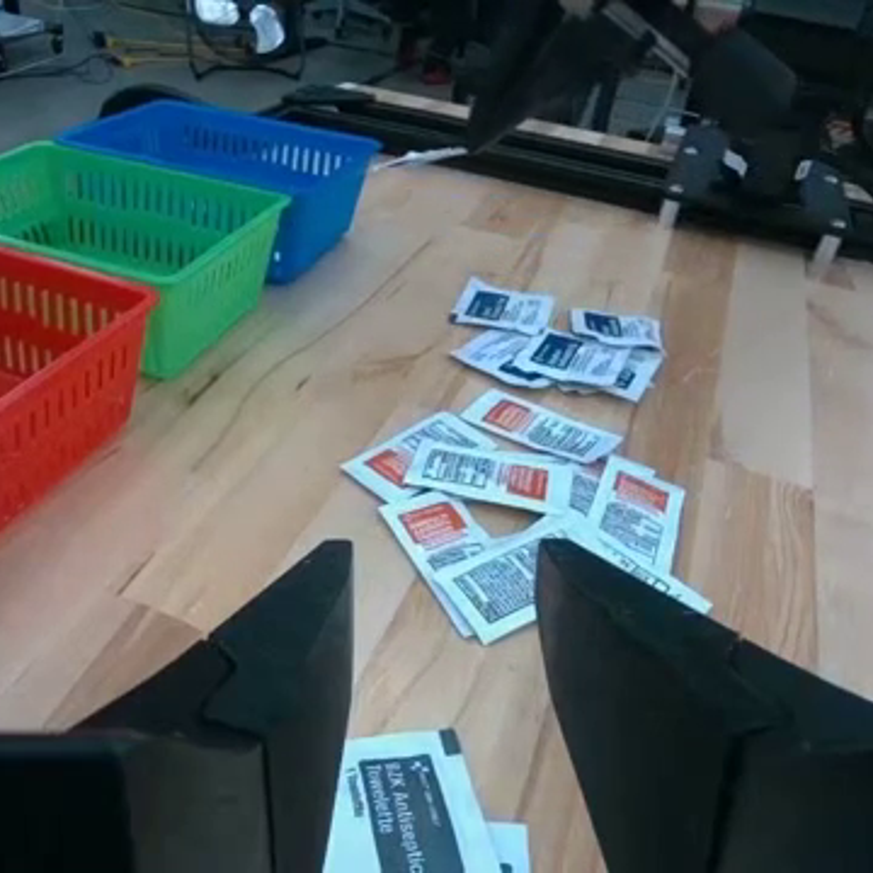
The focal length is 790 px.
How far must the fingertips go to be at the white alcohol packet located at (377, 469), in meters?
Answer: 0.201
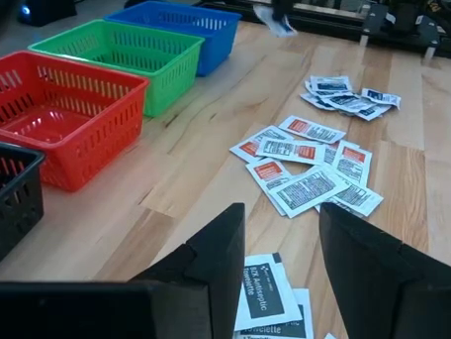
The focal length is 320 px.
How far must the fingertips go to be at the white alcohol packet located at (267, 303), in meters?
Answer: 0.103
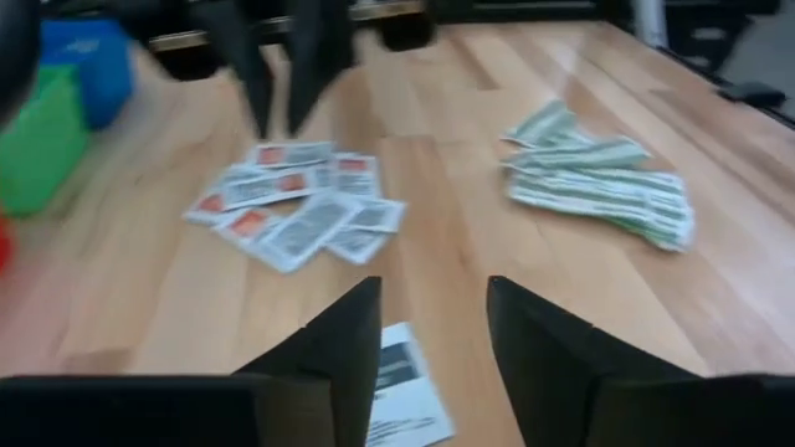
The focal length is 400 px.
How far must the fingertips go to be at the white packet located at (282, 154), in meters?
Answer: 0.235
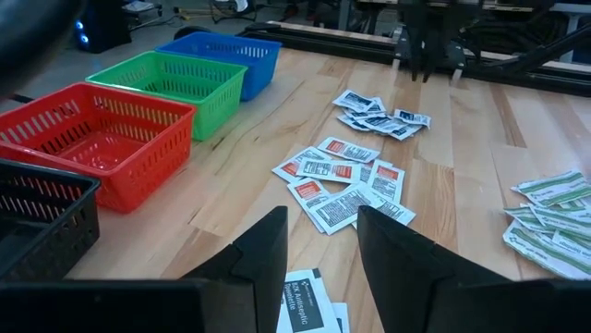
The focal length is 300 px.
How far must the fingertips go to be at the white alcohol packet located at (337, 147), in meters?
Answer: 0.241
